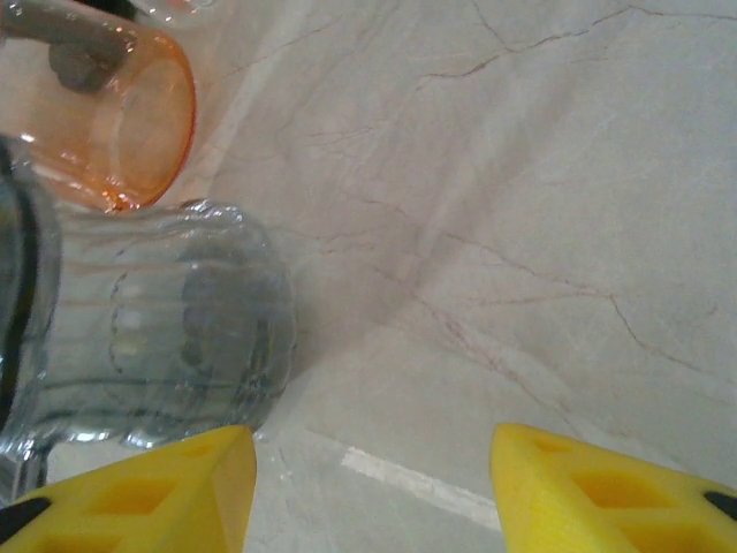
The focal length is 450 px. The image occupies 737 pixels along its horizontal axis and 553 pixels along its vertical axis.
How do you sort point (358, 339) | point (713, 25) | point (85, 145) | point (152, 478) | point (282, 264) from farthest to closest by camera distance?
point (85, 145) → point (282, 264) → point (358, 339) → point (713, 25) → point (152, 478)

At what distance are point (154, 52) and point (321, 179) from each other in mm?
158

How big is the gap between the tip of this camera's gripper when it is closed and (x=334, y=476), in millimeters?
93

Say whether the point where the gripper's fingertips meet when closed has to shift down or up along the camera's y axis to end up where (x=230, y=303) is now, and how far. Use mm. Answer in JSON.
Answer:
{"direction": "up", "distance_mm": 26}

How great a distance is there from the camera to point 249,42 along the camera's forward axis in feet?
0.73

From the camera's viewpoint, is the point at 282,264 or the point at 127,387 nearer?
the point at 127,387

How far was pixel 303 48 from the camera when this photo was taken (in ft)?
0.66

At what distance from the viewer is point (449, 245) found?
15.7 centimetres

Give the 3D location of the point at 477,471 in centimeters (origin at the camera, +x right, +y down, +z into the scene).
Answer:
(3.7, 6.3, 14.6)

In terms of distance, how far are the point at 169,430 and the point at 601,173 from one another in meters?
0.16

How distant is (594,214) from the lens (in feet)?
0.44

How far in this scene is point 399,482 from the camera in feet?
0.53

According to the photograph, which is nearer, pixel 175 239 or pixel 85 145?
pixel 175 239

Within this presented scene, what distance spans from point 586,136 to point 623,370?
0.230ft

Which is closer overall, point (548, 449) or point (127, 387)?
point (548, 449)

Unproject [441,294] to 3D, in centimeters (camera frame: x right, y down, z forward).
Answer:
(2.7, 0.6, 15.8)

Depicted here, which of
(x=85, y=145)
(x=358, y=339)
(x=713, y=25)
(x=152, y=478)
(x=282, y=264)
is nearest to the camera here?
(x=152, y=478)

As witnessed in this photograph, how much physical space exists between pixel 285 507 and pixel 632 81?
197 millimetres

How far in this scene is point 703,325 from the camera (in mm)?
118

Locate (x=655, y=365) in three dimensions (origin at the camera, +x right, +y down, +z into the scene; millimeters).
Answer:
(80, 24, 123)

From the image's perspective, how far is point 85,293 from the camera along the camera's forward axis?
12.2cm

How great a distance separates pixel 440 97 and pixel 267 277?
0.09 meters

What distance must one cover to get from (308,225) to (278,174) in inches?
1.22

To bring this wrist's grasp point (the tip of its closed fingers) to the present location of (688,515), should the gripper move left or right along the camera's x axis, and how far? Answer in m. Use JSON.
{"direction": "right", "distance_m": 0.041}

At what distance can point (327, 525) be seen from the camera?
17.4 centimetres

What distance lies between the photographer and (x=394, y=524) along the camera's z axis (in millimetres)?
160

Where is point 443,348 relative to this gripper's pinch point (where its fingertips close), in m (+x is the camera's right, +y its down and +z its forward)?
(0.026, -0.011, 0.063)
